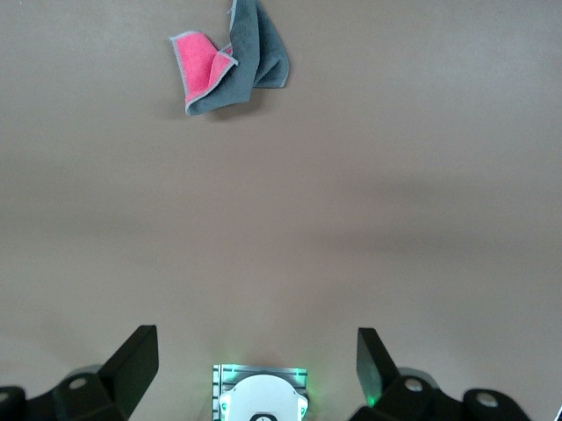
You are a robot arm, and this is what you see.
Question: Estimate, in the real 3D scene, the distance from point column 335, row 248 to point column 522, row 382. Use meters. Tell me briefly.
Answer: Approximately 0.529 metres.

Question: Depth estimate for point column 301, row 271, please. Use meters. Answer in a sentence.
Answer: The depth is 0.623 metres.

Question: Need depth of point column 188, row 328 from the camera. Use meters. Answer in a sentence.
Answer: The depth is 0.662 metres.

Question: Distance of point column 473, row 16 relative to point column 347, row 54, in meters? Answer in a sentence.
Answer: It comes to 0.188 metres.

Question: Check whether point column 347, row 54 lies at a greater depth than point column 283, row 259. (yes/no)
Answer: no

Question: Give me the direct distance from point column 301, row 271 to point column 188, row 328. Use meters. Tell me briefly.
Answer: Looks like 0.252 metres.

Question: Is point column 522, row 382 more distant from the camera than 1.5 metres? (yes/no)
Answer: no

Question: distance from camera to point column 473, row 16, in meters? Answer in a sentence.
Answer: I'd estimate 0.486 metres.

